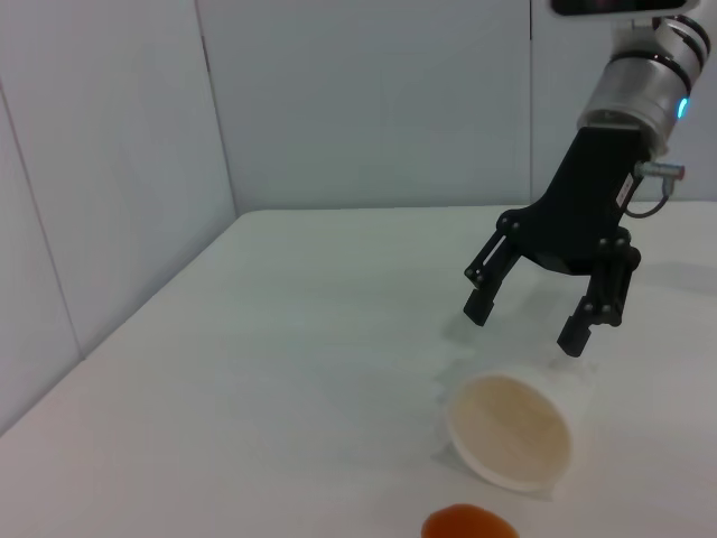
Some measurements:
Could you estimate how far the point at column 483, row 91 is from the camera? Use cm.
~79.3 cm
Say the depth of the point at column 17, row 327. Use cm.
~51.8 cm
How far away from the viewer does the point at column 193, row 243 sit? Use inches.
~31.9 in
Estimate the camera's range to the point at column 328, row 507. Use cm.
~39.8 cm
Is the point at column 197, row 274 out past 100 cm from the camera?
No
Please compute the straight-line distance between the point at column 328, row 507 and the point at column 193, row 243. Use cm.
~47.8 cm
